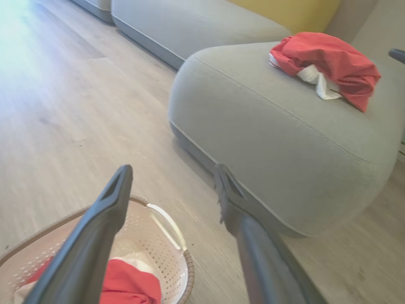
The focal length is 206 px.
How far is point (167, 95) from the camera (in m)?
1.047
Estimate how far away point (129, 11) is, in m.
1.364
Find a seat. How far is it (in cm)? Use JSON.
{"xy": [281, 126], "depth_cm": 44.0}
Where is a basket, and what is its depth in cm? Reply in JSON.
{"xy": [159, 248], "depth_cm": 44.5}
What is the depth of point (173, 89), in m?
0.658
